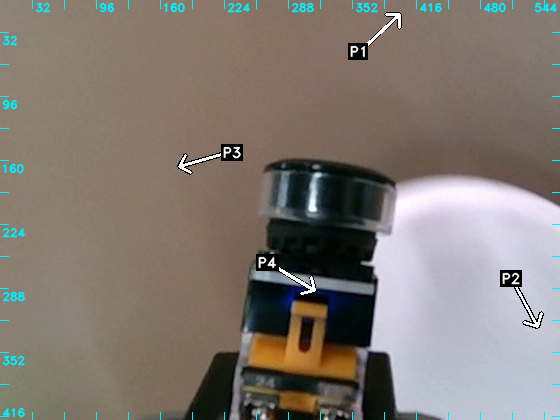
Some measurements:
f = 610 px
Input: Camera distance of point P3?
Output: Roughly 38.2 centimeters
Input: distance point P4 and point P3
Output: Roughly 25.9 centimeters
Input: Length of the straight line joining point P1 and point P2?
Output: Roughly 16.7 centimeters
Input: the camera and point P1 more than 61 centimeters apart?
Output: No
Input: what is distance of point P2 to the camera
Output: Roughly 27.6 centimeters
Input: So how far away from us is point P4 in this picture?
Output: Roughly 13.7 centimeters
